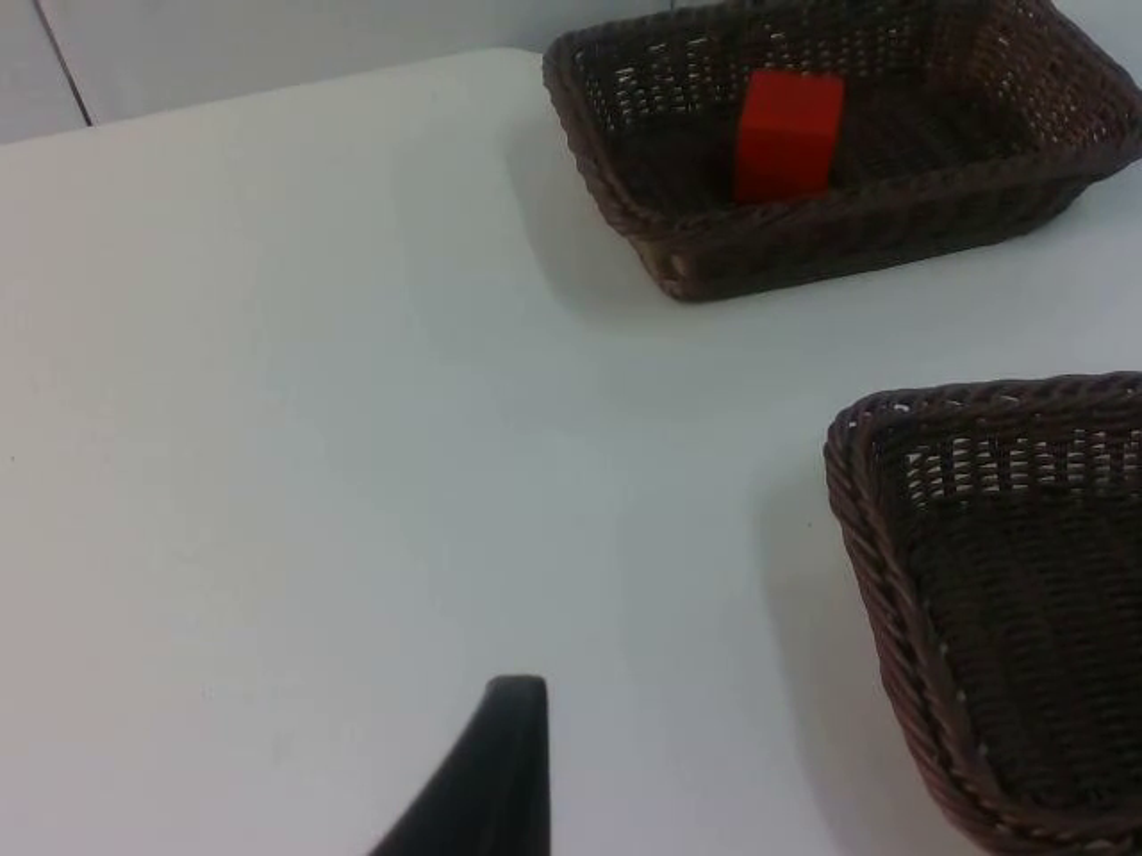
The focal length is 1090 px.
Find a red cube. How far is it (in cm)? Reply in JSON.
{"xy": [786, 134], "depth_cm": 56.1}
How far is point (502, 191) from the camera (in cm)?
64.8
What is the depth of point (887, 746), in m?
0.417
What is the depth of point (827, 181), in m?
0.578
